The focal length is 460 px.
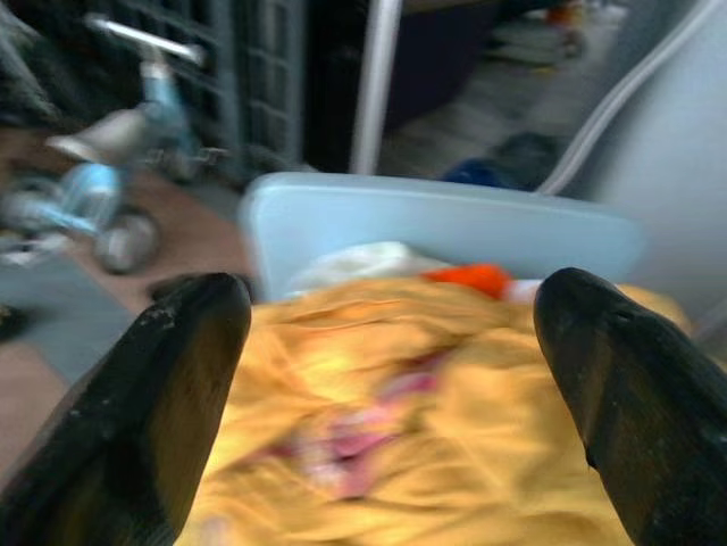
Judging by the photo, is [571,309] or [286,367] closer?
[571,309]

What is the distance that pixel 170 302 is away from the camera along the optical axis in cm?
7.9

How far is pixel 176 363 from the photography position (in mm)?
67

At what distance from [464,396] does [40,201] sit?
126.8 cm

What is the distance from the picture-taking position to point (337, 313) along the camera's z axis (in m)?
0.306

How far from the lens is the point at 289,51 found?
1.072 meters

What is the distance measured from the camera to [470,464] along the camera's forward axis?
0.215 m

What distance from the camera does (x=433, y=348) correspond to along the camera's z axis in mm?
270

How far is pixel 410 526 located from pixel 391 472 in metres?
0.025

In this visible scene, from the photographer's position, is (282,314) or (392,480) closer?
(392,480)

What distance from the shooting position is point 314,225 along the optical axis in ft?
1.383

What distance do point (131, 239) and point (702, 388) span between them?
119.5cm

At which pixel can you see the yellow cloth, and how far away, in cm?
(398, 420), 23.8 cm

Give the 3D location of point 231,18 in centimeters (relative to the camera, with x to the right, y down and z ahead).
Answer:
(-32.2, -59.3, 108.9)

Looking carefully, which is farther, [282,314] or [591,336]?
[282,314]

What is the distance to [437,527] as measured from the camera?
0.686 ft

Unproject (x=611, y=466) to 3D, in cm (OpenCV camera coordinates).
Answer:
(4.0, 3.2, 7.6)

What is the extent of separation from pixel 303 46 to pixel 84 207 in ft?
2.192
